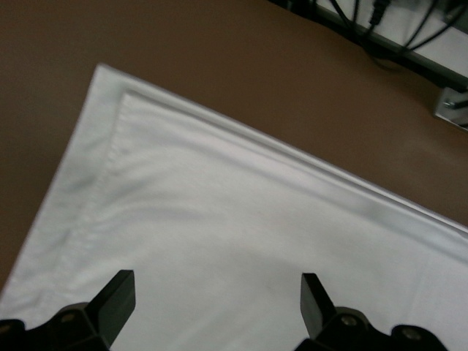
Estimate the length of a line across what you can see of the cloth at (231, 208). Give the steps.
Physical size ≈ 47.4 cm
Edge pixels: (41, 208), (421, 208)
Size in the image = 421 - 41 = 380 px
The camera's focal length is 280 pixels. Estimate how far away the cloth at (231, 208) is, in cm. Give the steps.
Depth = focal length · physical size / size in the image = 280 · 47.4 / 380 = 34.9 cm
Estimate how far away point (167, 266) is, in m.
0.341
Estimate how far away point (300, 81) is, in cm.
35.2
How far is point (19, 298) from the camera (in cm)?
32.3
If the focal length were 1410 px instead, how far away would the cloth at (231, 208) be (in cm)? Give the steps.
Depth = focal length · physical size / size in the image = 1410 · 47.4 / 380 = 175.9 cm
